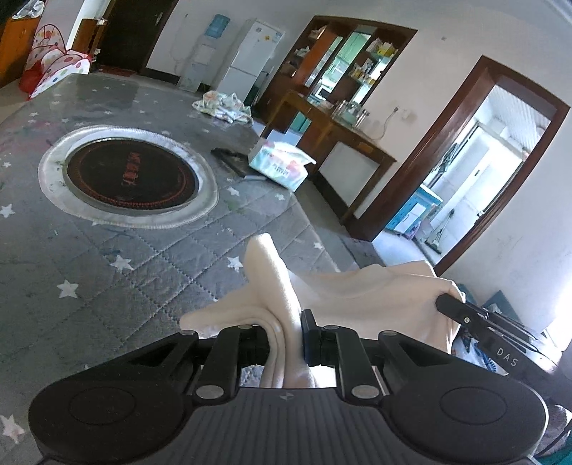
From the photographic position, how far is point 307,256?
0.43m

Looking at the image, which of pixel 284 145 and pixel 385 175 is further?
pixel 385 175

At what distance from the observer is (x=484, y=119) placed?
2.56 meters

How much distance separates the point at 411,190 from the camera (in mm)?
2056

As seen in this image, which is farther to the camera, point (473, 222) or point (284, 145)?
point (473, 222)

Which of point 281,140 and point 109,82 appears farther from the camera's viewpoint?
point 281,140

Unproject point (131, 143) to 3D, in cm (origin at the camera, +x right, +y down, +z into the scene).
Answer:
(-29.5, -20.3, 40.7)

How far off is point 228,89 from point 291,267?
384.7 cm

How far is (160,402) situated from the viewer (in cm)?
5.2

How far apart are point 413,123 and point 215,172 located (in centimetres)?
200.6

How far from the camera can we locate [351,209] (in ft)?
7.45

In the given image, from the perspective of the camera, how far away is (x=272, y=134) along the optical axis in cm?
347.8

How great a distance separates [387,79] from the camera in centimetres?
202.5

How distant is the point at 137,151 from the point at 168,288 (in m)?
0.30

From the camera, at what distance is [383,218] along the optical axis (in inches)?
87.27

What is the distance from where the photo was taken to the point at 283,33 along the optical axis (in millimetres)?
2858

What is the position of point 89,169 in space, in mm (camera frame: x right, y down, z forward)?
(-299, -123, 302)

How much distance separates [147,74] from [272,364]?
4.50 meters

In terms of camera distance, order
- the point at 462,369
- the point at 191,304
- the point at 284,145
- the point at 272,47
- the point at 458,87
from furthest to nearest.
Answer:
the point at 272,47 > the point at 458,87 > the point at 284,145 > the point at 191,304 > the point at 462,369

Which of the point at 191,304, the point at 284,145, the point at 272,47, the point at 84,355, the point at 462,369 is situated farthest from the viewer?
the point at 272,47

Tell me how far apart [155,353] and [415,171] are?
87.38 inches

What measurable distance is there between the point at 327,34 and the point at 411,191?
114.11 inches

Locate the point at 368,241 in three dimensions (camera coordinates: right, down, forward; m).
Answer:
(0.749, -0.095, 2.398)
